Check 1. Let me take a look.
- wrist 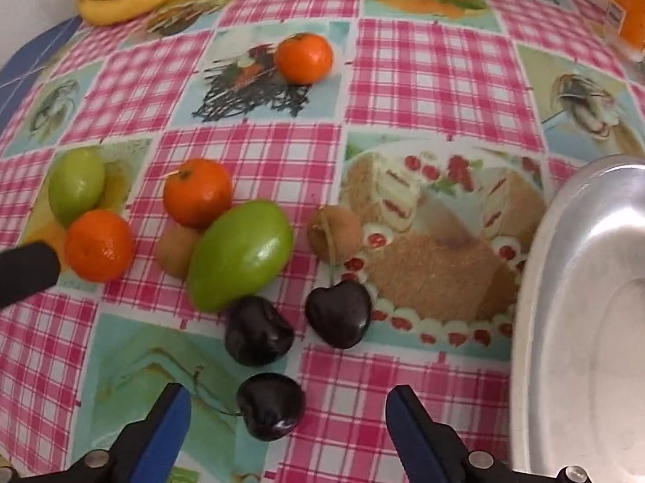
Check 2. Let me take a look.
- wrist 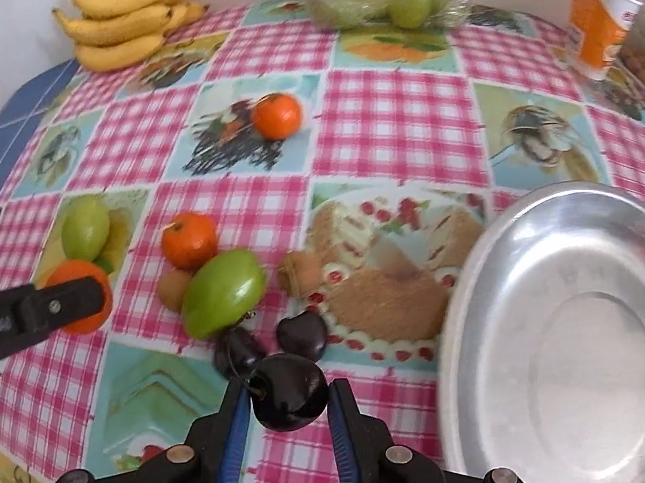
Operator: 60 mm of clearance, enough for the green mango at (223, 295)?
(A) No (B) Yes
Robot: (B)
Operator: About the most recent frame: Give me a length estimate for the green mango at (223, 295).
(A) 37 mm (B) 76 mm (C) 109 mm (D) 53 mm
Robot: (D)
